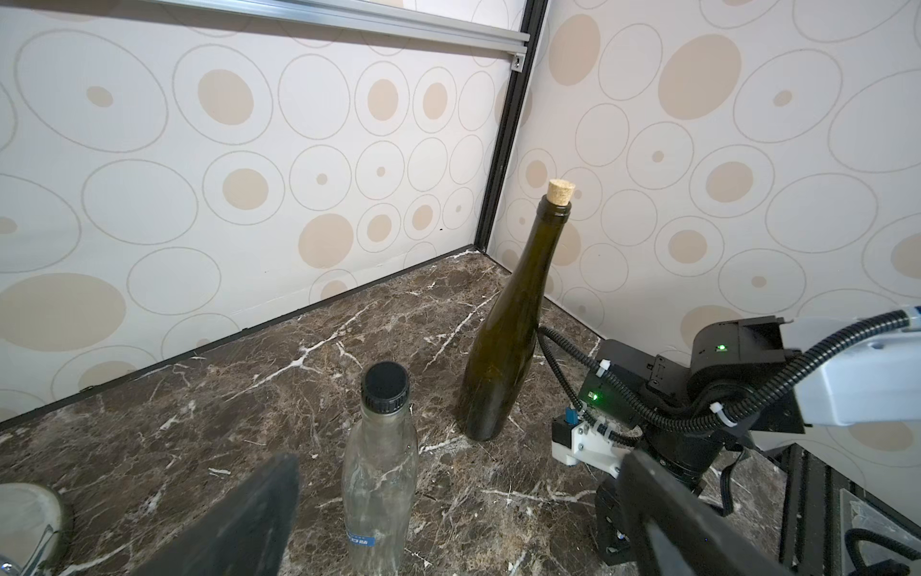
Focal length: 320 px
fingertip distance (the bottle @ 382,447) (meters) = 0.132
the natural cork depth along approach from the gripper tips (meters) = 0.221
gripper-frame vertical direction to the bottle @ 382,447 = down
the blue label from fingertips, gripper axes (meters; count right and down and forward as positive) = -0.074, +0.206, +0.085
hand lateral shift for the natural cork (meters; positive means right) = +0.090
